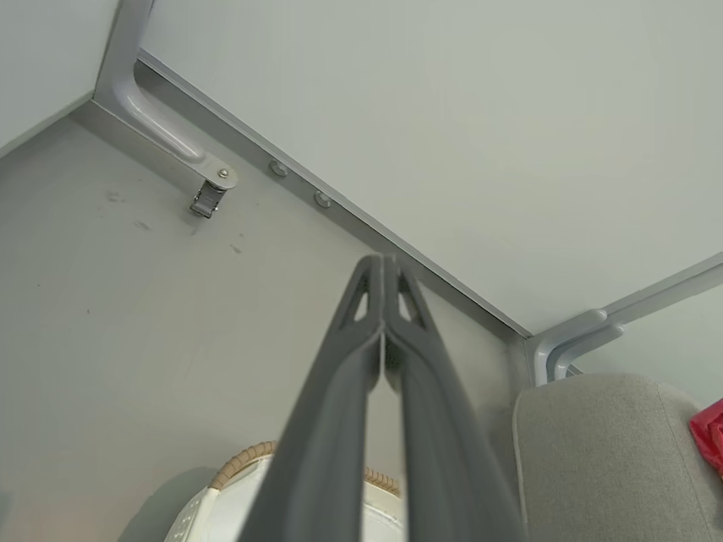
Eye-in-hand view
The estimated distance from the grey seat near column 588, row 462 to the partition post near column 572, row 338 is 0.407 m.
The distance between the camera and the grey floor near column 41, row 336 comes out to 0.436 m.
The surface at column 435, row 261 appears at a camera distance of 0.823 m.
